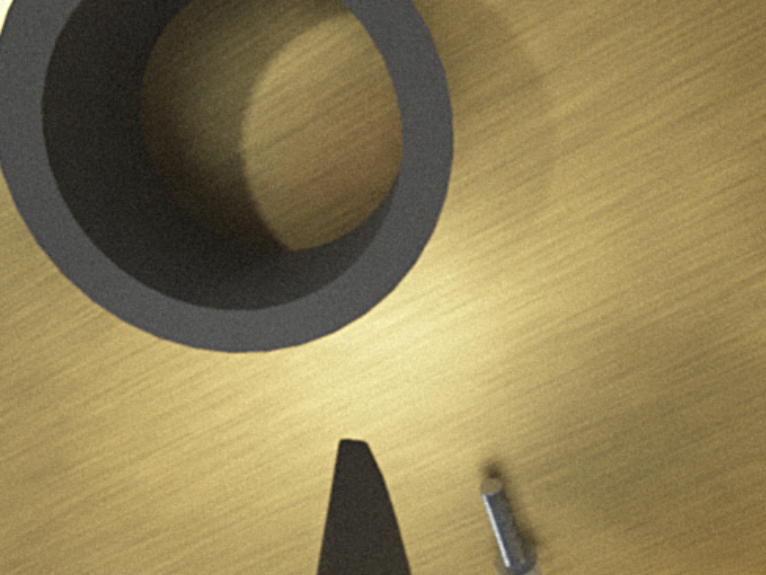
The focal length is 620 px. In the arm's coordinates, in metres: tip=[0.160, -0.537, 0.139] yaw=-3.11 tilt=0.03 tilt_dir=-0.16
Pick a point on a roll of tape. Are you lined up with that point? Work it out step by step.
Roll of tape: at (101, 153)
Where the gripper would land: (264, 293)
Offset right in the picture ≈ -0.033 m
Offset up in the picture ≈ 0.045 m
Picture right, in the arm's axes = (cos(yaw), sin(yaw)) = (cos(-3.11), sin(-3.11)) = (-1.000, -0.032)
Picture up, in the arm's axes = (-sin(yaw), cos(yaw)) = (0.032, -1.000)
Move = offset right × picture right + offset up × picture up = -0.033 × (-1.000, -0.032) + 0.045 × (0.032, -1.000) = (0.034, -0.044) m
Goal = tip + move = (0.160, -0.537) + (0.034, -0.044) = (0.194, -0.581) m
Length of the move = √(0.034² + (-0.044)²) = 0.056 m
Lined up (within 0.02 m)? 0.056 ≥ 0.02, so no
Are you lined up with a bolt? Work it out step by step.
Bolt: at (514, 553)
Where the gripper would land: (264, 293)
Offset right in the picture ≈ 0.083 m
Offset up in the picture ≈ -0.084 m
Picture right, in the arm's axes = (cos(yaw), sin(yaw)) = (cos(-3.11), sin(-3.11)) = (-1.000, -0.032)
Picture up, in the arm's axes = (-sin(yaw), cos(yaw)) = (0.032, -1.000)
Move = offset right × picture right + offset up × picture up = 0.083 × (-1.000, -0.032) + (-0.084) × (0.032, -1.000) = (-0.086, 0.081) m
Goal = tip + move = (0.160, -0.537) + (-0.086, 0.081) = (0.074, -0.456) m
Length of the move = √((-0.086)² + 0.081²) = 0.118 m
Lined up (within 0.02 m)? 0.118 ≥ 0.02, so no
